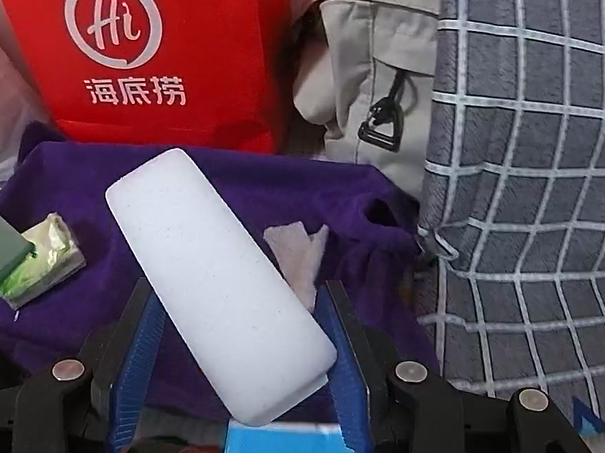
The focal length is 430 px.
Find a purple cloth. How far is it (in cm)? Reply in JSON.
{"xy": [108, 265], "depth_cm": 32.5}
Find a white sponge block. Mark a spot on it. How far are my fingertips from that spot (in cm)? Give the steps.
Where the fingertips would meet: at (243, 298), depth ≈ 12.9 cm
White sponge block: at (225, 286), depth ≈ 10.0 cm
Forward = object depth − fingertip depth = 10.0 − 12.9 = -2.9 cm
Right of the fingertips ≈ -0.5 cm
Down from the fingertips ≈ -1.1 cm
Total distance = √(forward² + right² + down²) = √((-2.9)² + (-0.5)² + (-1.1)²) = 3.1 cm
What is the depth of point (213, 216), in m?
0.112
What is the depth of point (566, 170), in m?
0.221
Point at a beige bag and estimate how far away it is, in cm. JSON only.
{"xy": [369, 59], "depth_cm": 29.0}
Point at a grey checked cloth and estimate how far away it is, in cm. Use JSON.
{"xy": [569, 162], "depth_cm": 21.8}
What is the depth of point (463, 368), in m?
0.212
